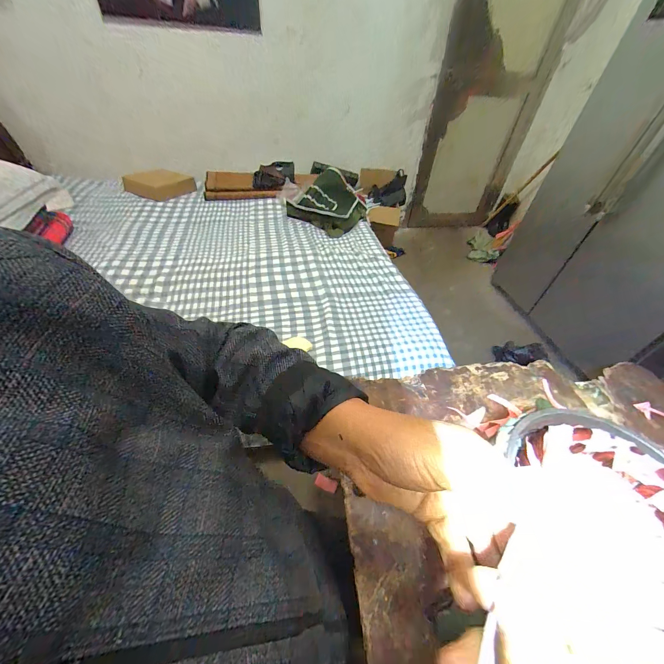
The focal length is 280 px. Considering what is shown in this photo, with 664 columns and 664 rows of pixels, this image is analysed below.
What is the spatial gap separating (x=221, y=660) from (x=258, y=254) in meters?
1.289

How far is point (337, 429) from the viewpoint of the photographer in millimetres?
231

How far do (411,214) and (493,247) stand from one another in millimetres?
810

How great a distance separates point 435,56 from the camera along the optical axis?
62.90 inches

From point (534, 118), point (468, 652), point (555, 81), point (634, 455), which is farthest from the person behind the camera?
point (534, 118)

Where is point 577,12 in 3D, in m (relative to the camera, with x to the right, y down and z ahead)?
(1.339, -1.745, 1.552)

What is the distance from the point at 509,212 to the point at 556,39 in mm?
963

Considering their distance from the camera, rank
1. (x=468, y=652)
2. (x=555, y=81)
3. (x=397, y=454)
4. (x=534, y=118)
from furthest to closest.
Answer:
1. (x=534, y=118)
2. (x=555, y=81)
3. (x=397, y=454)
4. (x=468, y=652)

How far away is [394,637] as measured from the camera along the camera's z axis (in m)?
0.333

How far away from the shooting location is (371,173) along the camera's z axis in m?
2.028

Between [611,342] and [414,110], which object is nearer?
[611,342]

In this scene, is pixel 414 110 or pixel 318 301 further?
pixel 414 110

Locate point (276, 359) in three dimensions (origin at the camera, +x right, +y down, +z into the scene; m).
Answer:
(-0.059, 0.030, 0.302)

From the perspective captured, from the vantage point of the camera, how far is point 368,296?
43.76 inches

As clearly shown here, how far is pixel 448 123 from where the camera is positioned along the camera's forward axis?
212.1cm

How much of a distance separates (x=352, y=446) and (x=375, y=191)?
216.4 centimetres

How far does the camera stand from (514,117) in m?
2.091

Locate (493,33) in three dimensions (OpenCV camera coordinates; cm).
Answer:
(98.3, -181.8, 173.0)

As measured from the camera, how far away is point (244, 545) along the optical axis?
0.214 meters

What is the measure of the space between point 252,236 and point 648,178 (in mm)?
1683

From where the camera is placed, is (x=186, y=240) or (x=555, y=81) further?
(x=555, y=81)

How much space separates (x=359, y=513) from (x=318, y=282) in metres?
0.874

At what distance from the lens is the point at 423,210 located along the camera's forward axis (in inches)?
104.04
